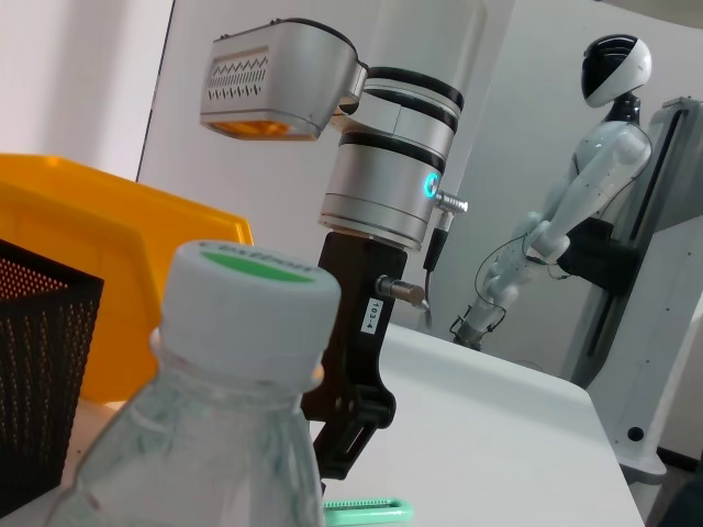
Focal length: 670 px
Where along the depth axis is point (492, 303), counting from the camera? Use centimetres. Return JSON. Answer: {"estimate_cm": 191.7}
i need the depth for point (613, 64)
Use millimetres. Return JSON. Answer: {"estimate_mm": 1879}
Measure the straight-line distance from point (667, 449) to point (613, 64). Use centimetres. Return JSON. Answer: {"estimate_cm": 169.7}
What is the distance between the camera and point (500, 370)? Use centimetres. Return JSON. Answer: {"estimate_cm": 72.5}
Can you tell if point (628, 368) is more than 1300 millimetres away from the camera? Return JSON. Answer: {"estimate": true}
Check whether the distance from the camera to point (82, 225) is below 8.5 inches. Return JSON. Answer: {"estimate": false}
